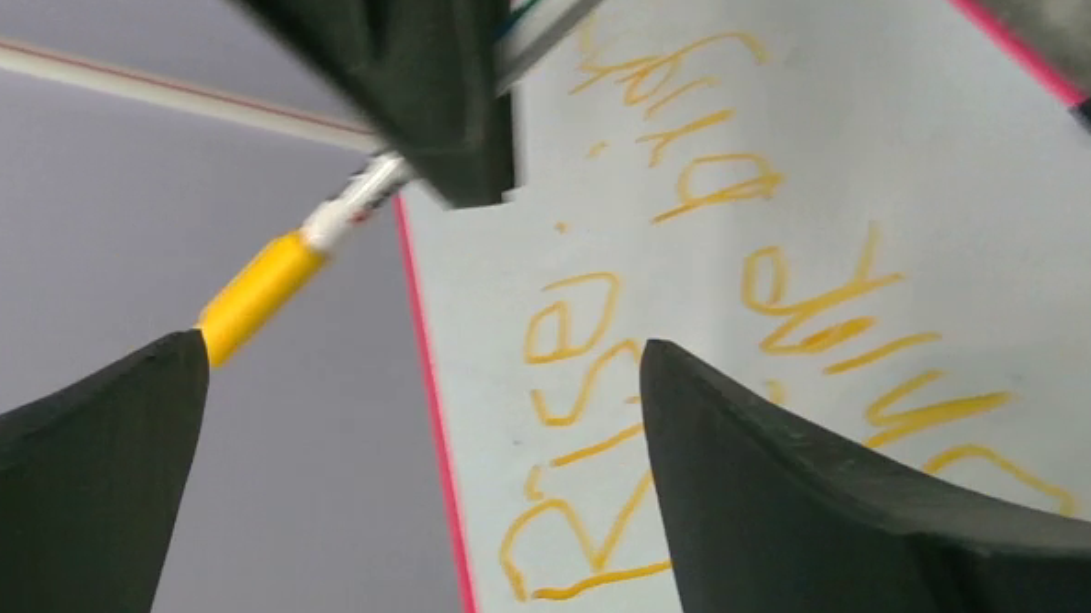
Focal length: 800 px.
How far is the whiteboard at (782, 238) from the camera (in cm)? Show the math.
True span ≈ 29.0 cm
Opposite edges: (429, 368), (1084, 129)
Span in the image = sqrt((1084 - 429)^2 + (368 - 129)^2) = 697 px
Depth = focal length * true span / span in the image = 800 * 29.0 / 697 = 33.3 cm
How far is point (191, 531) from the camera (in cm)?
64.7
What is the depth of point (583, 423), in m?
0.344
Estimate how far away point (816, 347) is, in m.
0.304
